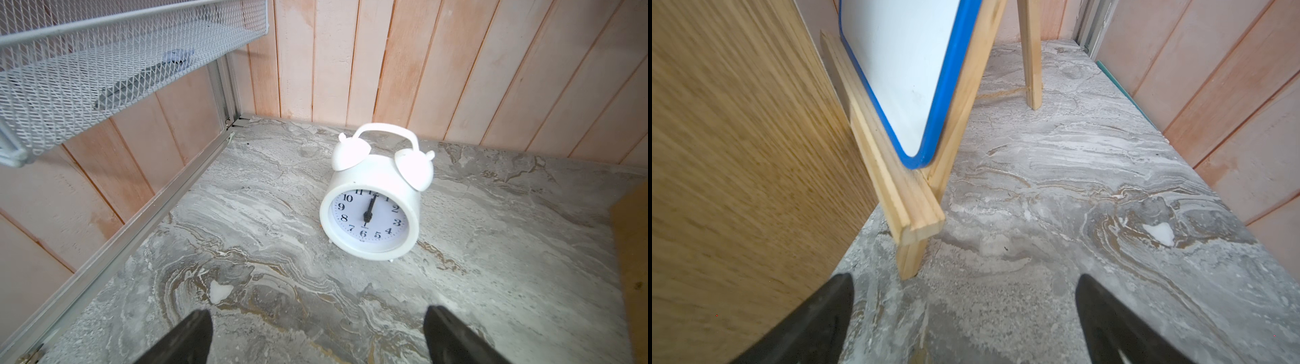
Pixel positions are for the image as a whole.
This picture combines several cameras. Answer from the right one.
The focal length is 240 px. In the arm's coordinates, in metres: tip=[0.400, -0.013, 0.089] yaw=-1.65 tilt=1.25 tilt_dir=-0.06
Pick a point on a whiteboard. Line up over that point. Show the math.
Whiteboard: at (902, 33)
Spot straight below the gripper: (971, 332)
Gap right in the image ≈ -0.030 m
Gap up in the image ≈ 0.093 m
Image right, in the arm's axes = (cos(yaw), sin(yaw)) = (cos(-1.65), sin(-1.65)) = (-0.079, -0.997)
Image up, in the arm's axes = (-sin(yaw), cos(yaw)) = (0.997, -0.079)
Move = gap right · image right + gap up · image up = -0.030 · (-0.079, -0.997) + 0.093 · (0.997, -0.079) = (0.095, 0.023) m
Target = tip + move = (0.400, -0.013) + (0.095, 0.023) = (0.495, 0.010) m
Length of the move = √(0.095² + 0.023²) = 0.098 m
Lined up to begin with (within 0.02 m)? 0.098 ≥ 0.02, so no
